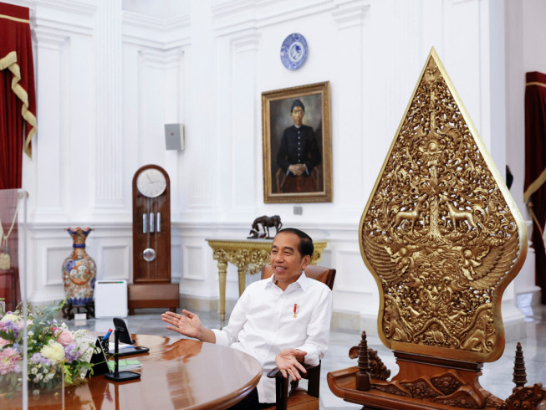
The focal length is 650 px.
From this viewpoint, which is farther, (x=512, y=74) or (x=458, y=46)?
(x=512, y=74)

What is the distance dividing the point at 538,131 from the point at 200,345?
7049mm

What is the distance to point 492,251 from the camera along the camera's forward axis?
9.23ft

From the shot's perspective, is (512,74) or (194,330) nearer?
(194,330)

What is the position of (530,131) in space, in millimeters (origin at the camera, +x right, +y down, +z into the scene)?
(3298, -937, 8458)

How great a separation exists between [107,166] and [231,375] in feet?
21.1

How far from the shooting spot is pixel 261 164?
778 centimetres

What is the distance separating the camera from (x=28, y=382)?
1.61 metres

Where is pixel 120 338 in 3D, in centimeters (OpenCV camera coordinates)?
(-54, 47, 232)

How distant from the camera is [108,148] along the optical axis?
323 inches

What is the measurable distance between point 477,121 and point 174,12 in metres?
4.77

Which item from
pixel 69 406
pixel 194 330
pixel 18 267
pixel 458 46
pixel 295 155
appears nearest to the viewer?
pixel 18 267

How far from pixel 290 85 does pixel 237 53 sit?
102 centimetres

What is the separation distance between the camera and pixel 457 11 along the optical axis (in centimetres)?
597

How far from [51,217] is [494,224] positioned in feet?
19.8

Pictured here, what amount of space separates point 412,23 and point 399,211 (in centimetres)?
362

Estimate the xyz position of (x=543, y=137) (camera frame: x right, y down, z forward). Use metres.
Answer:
(3.50, -0.87, 8.56)

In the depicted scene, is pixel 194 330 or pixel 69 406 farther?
pixel 194 330

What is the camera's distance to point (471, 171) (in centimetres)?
290

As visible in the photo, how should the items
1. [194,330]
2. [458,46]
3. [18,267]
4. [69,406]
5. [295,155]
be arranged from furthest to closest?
[295,155], [458,46], [194,330], [69,406], [18,267]

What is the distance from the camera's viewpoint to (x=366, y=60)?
6720 mm

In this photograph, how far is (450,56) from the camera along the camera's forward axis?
600 cm

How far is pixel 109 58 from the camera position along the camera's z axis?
324 inches
